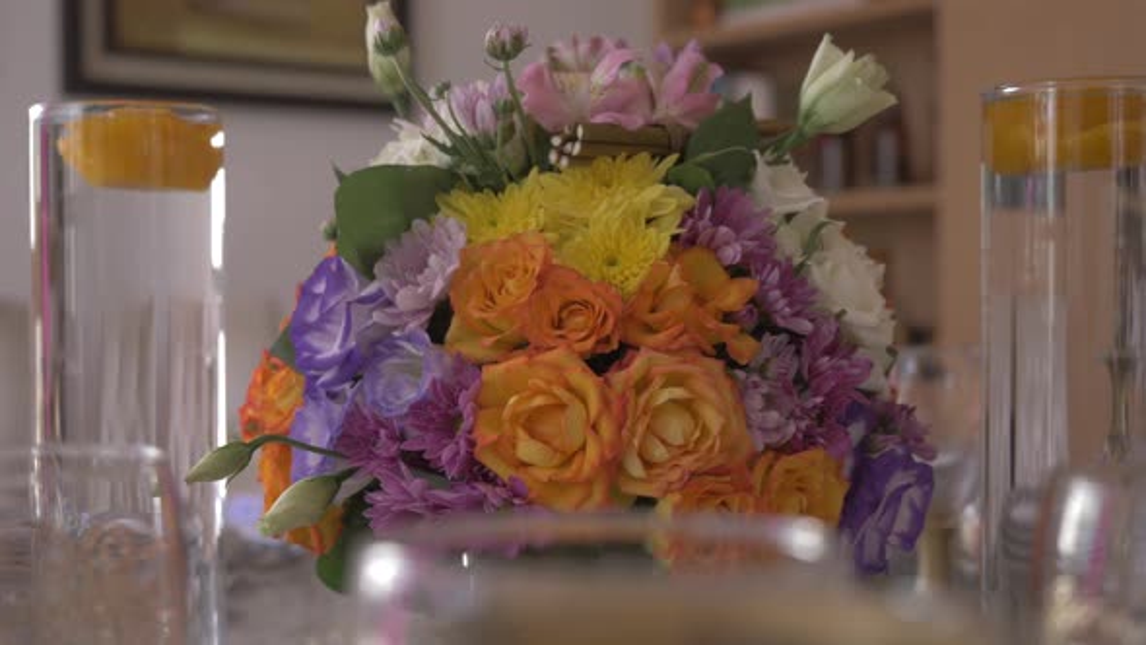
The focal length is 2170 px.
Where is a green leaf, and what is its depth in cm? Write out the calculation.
Position in the image: (383, 208)
Edge pixels: (337, 245), (438, 168)
Size in pixels = sqrt((438 - 337)^2 + (245 - 168)^2) = 127 px
Real size ≈ 5.1 cm
Depth = focal length * real size / size in pixels = 2170 * 5.1 / 127 = 87.1 cm
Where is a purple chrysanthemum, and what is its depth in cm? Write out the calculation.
Position in the image: (434, 498)
Edge pixels: (368, 502), (525, 492)
Size in pixels = sqrt((525 - 368)^2 + (502 - 492)^2) = 157 px
Real size ≈ 5.9 cm
Depth = focal length * real size / size in pixels = 2170 * 5.9 / 157 = 81.5 cm
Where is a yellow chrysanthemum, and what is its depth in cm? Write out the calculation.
Position in the image: (610, 187)
Edge pixels: (540, 197), (682, 189)
Size in pixels = sqrt((682 - 540)^2 + (197 - 189)^2) = 142 px
Real size ≈ 5.6 cm
Depth = focal length * real size / size in pixels = 2170 * 5.6 / 142 = 85.6 cm
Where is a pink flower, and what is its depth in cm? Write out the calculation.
Position in the image: (587, 86)
Edge pixels: (519, 84), (647, 86)
Size in pixels = sqrt((647 - 519)^2 + (86 - 84)^2) = 128 px
Real size ≈ 5.3 cm
Depth = focal length * real size / size in pixels = 2170 * 5.3 / 128 = 89.9 cm
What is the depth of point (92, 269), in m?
0.92
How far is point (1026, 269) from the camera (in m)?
0.87
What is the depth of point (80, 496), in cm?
76.4
